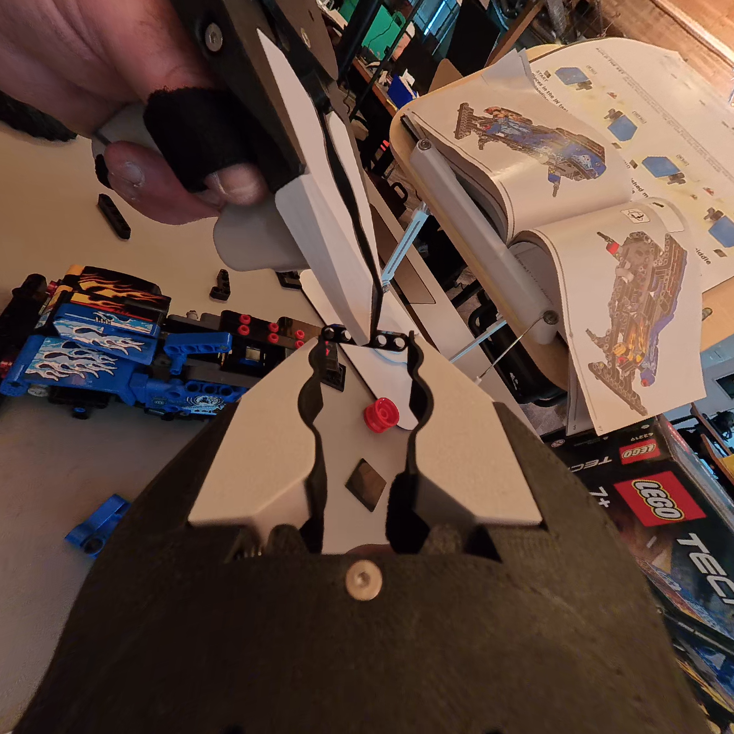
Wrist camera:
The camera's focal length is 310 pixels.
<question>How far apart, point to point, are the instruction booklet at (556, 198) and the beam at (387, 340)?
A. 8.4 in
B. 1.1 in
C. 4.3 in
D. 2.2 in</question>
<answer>A. 8.4 in</answer>
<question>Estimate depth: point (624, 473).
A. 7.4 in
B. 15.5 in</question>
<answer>A. 7.4 in</answer>
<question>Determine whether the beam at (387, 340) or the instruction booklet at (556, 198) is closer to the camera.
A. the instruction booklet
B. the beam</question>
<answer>B. the beam</answer>
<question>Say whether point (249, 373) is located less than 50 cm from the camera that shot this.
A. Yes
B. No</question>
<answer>A. Yes</answer>
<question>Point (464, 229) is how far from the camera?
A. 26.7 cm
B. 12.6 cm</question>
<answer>A. 26.7 cm</answer>
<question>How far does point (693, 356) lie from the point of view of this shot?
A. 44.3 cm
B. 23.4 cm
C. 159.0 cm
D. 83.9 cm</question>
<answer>B. 23.4 cm</answer>
